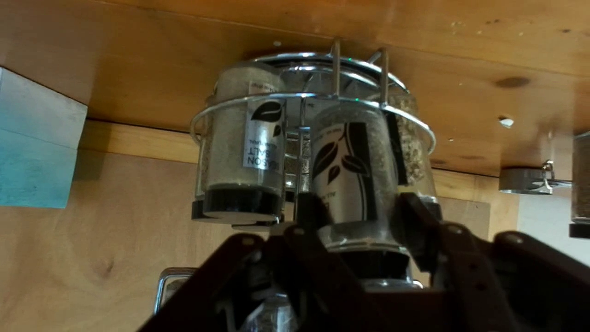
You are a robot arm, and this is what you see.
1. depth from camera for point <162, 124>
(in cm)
Looks like 45.6 centimetres.
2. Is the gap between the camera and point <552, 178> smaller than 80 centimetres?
yep
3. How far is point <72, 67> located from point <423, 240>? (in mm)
About 304 millimetres.
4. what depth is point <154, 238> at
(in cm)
That's 46.9 centimetres.
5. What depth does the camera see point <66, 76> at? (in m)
Maybe 0.309 metres.
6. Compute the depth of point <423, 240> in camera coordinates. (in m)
0.136 metres, roughly.
